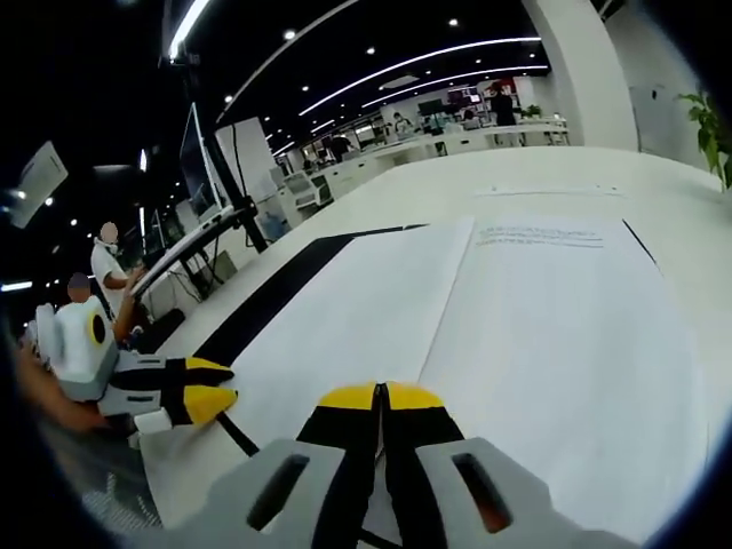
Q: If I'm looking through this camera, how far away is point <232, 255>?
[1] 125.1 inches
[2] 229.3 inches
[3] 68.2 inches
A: [3] 68.2 inches
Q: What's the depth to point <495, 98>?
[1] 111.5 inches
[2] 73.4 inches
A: [1] 111.5 inches
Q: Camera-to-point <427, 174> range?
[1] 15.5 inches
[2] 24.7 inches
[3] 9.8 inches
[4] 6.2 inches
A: [2] 24.7 inches
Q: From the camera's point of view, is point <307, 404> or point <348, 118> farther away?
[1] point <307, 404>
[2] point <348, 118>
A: [2] point <348, 118>
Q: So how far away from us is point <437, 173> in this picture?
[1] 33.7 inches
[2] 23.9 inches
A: [2] 23.9 inches
